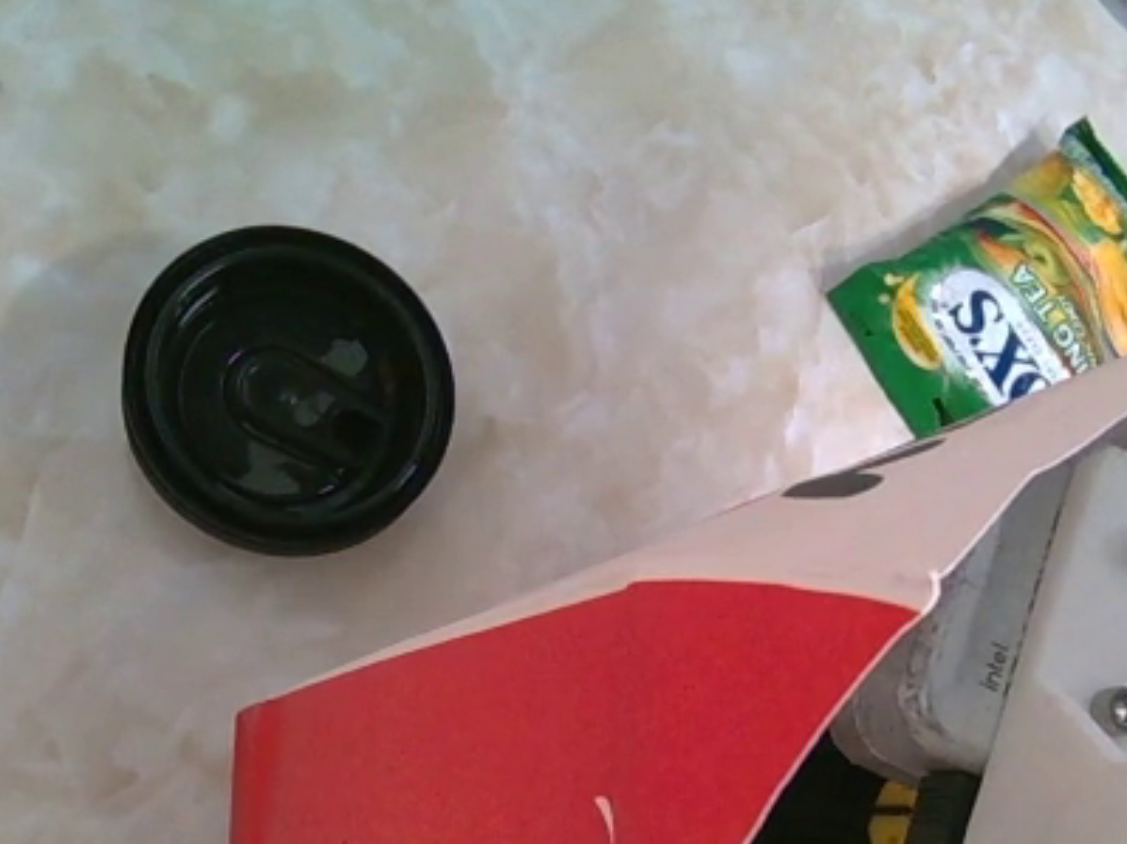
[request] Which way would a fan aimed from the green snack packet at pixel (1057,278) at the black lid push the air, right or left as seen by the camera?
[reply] left
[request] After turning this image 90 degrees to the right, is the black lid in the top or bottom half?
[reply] top
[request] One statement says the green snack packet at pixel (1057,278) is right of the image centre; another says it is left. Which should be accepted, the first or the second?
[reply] the first
